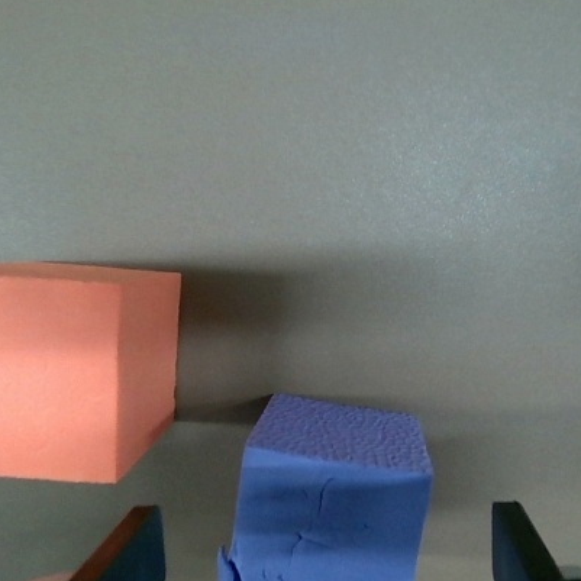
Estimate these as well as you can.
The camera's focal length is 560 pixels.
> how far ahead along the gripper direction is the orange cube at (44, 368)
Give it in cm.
0.5 centimeters
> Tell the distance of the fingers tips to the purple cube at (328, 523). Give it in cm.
0.9 centimeters
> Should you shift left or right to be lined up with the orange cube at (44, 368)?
Left
